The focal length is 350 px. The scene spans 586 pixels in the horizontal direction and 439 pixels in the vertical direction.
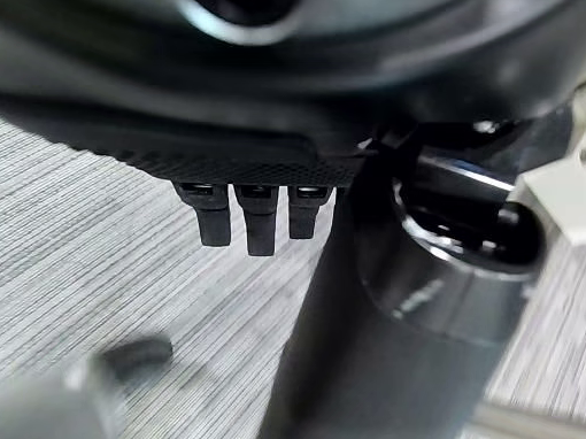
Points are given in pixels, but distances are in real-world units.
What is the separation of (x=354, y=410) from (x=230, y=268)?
0.589m

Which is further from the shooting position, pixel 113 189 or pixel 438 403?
pixel 113 189

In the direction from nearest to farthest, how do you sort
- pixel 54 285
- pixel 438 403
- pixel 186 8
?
pixel 186 8 → pixel 438 403 → pixel 54 285

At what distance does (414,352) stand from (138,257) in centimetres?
60.9

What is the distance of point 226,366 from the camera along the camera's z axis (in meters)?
0.621

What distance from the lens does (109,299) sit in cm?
58.2

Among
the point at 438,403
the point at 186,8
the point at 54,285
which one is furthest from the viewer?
the point at 54,285

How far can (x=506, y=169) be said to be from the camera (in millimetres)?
68

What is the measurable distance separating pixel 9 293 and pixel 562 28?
68.8cm

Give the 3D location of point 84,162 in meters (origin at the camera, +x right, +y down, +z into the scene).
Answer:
(-0.348, -0.095, 0.611)

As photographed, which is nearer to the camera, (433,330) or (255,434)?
(433,330)

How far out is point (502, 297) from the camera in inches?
2.56

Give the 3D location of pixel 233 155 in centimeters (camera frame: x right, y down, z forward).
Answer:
(-1.2, -1.3, 7.5)

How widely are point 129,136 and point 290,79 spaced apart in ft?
0.108

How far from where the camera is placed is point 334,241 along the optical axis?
8.3cm

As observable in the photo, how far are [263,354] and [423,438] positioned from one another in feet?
1.989

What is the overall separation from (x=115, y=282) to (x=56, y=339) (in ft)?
0.367

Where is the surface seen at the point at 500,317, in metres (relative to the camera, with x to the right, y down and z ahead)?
(0.042, 0.020, 0.067)

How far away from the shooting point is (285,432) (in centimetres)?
9.0

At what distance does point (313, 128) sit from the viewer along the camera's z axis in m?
0.066

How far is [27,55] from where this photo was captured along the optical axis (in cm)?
5.6

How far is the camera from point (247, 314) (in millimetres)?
650

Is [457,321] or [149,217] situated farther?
[149,217]
